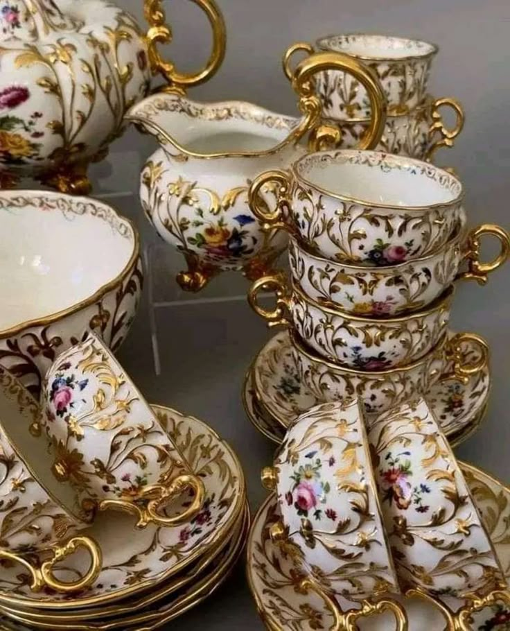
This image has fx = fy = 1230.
<question>From the camera, how far is the gold scrolled foot near x=68, y=179?</question>
<answer>82.9cm</answer>
<question>From the camera, how far is the porcelain saucer near x=293, y=397?</question>
<answer>75.6cm</answer>
<question>From the camera, how far is the porcelain teacup near x=332, y=503?</question>
<answer>58.4cm</answer>
<question>From the camera, how far is the surface at x=195, y=396?</question>
<answer>80.5cm</answer>
<question>From the camera, how far is the surface at x=377, y=314?</question>
<answer>67.9cm</answer>
<question>From the camera, how far is the surface at x=486, y=203?</question>
<answer>98.4cm</answer>
<question>How far is it from the porcelain saucer near x=293, y=397 over to the porcelain teacup near x=332, y=503?</question>
<answer>17.6cm</answer>
<question>How far does the surface at x=198, y=37 sit from the gold scrolled foot near x=68, y=179?</question>
<answer>18.0cm</answer>
